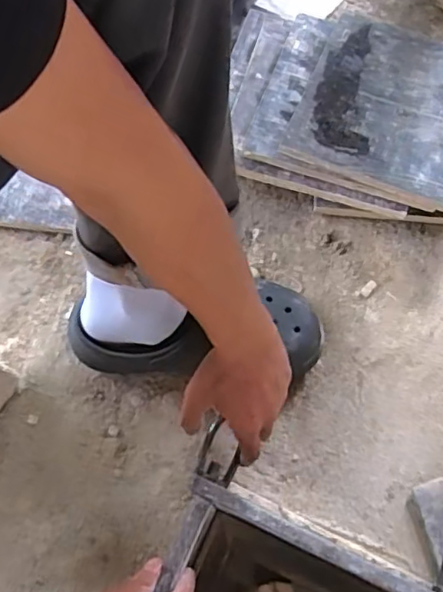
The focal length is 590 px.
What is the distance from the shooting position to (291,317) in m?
0.646

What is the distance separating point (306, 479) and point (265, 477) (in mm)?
45

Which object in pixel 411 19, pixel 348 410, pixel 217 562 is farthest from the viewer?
pixel 411 19

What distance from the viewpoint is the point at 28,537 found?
63.6cm

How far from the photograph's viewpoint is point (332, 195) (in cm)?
71.3

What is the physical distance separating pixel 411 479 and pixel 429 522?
0.044 metres

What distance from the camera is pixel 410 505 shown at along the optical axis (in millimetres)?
632

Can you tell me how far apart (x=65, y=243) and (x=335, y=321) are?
342 millimetres

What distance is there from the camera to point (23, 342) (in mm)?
689

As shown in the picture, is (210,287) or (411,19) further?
(411,19)

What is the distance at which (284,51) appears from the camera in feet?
2.526

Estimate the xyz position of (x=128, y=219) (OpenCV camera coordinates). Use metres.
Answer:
(-0.050, -0.042, 0.321)

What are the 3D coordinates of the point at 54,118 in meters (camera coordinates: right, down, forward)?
(-0.073, -0.078, 0.257)

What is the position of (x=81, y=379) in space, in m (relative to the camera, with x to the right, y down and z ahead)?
(-0.153, 0.089, 0.680)

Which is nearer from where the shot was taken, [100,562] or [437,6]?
[100,562]

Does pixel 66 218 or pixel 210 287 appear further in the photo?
pixel 66 218

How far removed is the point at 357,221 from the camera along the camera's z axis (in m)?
0.750

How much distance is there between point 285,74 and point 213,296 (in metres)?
0.468

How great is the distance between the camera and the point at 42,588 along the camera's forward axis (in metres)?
0.623

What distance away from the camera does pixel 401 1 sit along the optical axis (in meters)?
0.893

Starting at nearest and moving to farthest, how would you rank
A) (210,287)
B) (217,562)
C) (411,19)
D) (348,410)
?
(210,287)
(217,562)
(348,410)
(411,19)

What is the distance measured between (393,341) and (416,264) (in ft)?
0.357
